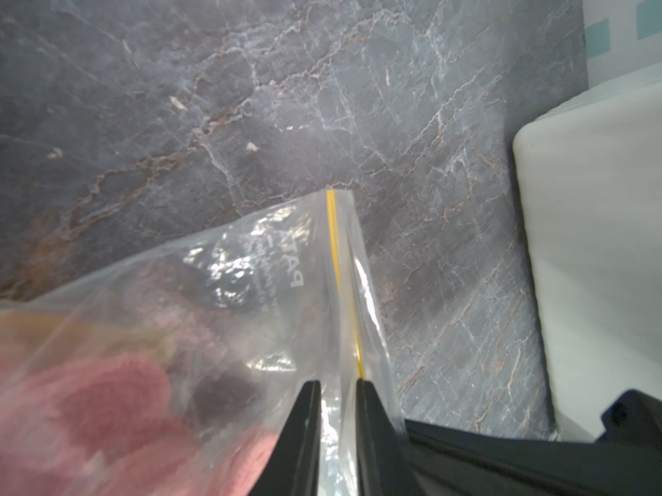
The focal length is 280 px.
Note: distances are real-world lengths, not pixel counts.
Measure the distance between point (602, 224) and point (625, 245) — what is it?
17 millimetres

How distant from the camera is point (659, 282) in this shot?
16.2 cm

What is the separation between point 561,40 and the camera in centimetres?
23.8

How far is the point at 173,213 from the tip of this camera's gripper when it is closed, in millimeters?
87

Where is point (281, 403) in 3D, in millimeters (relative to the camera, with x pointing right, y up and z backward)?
(-24, -70, -136)

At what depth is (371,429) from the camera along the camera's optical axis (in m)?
0.074

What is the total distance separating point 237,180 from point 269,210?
1.8 cm

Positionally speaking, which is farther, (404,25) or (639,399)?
(404,25)

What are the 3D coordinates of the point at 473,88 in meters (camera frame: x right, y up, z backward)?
(0.098, 0.102, -0.185)

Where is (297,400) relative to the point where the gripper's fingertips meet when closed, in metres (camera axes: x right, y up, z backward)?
(-0.012, 0.006, 0.013)

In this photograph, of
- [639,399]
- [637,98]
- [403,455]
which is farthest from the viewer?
[637,98]

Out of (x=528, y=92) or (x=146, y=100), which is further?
(x=528, y=92)

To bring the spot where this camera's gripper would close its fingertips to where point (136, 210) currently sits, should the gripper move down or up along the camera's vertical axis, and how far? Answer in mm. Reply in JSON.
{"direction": "up", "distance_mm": 61}

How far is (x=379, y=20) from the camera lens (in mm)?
144

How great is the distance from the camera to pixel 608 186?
0.166 m

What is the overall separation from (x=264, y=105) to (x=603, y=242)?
224 mm

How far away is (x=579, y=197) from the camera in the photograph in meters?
0.181

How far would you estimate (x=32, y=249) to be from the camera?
8.9cm

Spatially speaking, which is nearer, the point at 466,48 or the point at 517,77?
the point at 466,48

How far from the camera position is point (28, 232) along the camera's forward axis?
8.8 centimetres

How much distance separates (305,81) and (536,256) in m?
0.220

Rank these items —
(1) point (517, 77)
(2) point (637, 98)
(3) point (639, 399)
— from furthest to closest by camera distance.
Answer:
(1) point (517, 77)
(2) point (637, 98)
(3) point (639, 399)

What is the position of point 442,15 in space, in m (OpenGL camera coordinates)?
(0.069, 0.134, -0.166)

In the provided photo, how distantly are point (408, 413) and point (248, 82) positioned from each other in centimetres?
19.7

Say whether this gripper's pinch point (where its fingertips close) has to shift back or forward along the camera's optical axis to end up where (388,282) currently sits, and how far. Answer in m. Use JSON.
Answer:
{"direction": "forward", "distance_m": 0.067}

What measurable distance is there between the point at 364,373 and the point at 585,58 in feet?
1.148

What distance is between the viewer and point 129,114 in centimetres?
9.7
